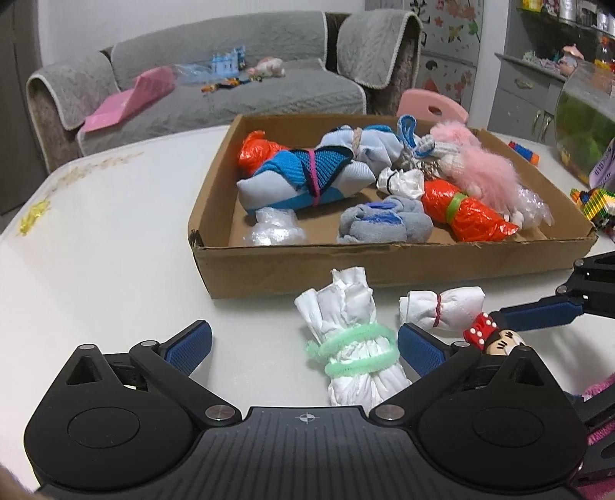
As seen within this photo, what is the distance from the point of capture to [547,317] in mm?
117

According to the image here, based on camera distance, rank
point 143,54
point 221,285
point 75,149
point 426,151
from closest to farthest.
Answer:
point 221,285 → point 426,151 → point 75,149 → point 143,54

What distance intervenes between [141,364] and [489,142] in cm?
40.7

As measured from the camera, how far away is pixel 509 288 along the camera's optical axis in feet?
0.58

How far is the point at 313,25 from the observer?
43.89 inches

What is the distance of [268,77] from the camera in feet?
3.43

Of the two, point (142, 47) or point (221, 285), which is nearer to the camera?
point (221, 285)

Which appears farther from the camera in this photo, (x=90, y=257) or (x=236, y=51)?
(x=236, y=51)

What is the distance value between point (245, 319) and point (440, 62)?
148.4 cm

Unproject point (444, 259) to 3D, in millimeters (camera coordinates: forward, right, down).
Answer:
(146, 76, -1)

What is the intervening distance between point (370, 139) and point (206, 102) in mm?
903

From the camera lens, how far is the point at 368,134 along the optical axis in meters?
0.24

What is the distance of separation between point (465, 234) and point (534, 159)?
363 millimetres

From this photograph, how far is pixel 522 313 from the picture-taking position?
0.13 m

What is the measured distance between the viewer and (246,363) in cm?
14.1

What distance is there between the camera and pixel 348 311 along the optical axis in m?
0.12

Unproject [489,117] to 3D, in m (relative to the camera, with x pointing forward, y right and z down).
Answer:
(1.108, 0.932, -0.731)

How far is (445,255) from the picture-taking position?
144 millimetres

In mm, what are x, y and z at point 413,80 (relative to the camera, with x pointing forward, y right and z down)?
(937, 436, -731)

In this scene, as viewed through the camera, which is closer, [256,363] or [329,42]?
[256,363]

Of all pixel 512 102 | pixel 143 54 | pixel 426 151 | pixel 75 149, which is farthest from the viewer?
pixel 143 54

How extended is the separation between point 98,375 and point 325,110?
1073 millimetres

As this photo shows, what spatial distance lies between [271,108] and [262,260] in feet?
3.13
